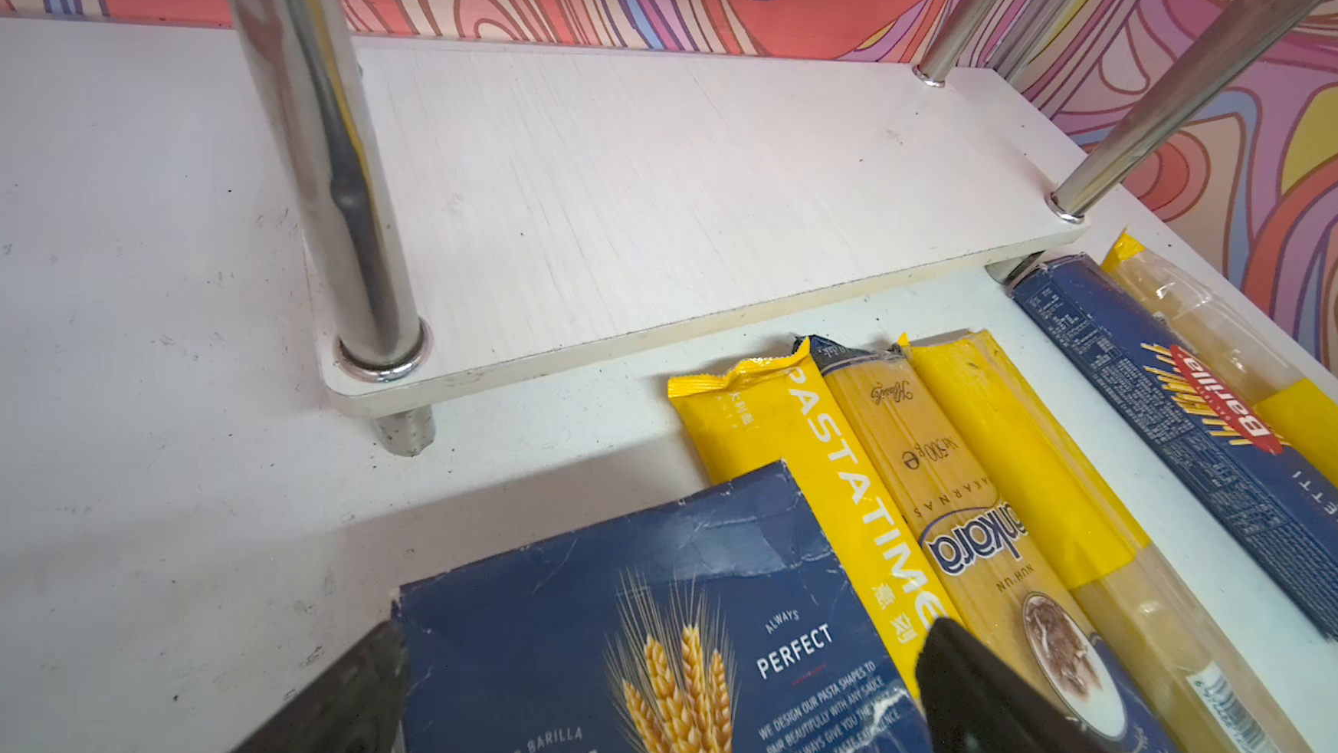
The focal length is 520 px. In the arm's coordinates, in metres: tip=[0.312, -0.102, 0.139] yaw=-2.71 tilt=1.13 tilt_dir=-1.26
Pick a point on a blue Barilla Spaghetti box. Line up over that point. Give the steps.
Blue Barilla Spaghetti box: at (1281, 509)
Where the gripper would land: (601, 703)
Offset right in the picture ~ 0.425 m
Offset up in the picture ~ 0.108 m
Picture right, in the arm's axes = (cos(yaw), sin(yaw)) = (cos(-2.71), sin(-2.71)) = (-0.908, -0.418)
Picture up, in the arm's axes = (-sin(yaw), cos(yaw)) = (0.418, -0.908)
Move = offset right * picture right + offset up * picture up = 0.425 * (-0.908, -0.418) + 0.108 * (0.418, -0.908) = (-0.341, -0.276) m
New position = tip + move = (0.312, -0.102) + (-0.341, -0.276) = (-0.029, -0.378) m
Distance to move = sqrt((-0.341)**2 + (-0.276)**2) = 0.439 m
Lined up before moving (within 0.02 m)? 0.439 >= 0.02, so no
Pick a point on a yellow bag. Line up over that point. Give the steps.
Yellow bag: at (760, 413)
Where the gripper would land: (601, 703)
Offset right in the picture ~ 0.078 m
Offset up in the picture ~ 0.121 m
Picture right, in the arm's axes = (cos(yaw), sin(yaw)) = (cos(-2.71), sin(-2.71)) = (-0.908, -0.418)
Picture up, in the arm's axes = (-sin(yaw), cos(yaw)) = (0.418, -0.908)
Move = offset right * picture right + offset up * picture up = 0.078 * (-0.908, -0.418) + 0.121 * (0.418, -0.908) = (-0.020, -0.142) m
New position = tip + move = (0.312, -0.102) + (-0.020, -0.142) = (0.292, -0.244) m
Distance to move = sqrt((-0.020)**2 + (-0.142)**2) = 0.143 m
Lined up before moving (within 0.02 m)? 0.143 >= 0.02, so no
